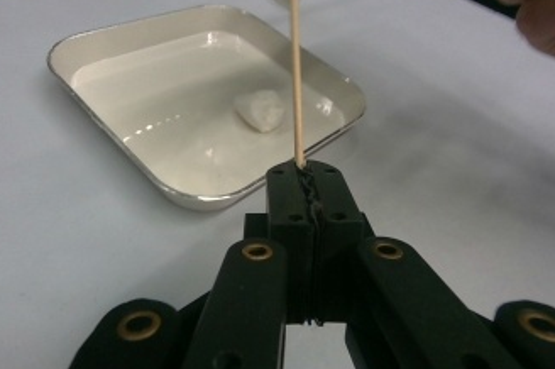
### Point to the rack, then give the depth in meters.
rack not visible

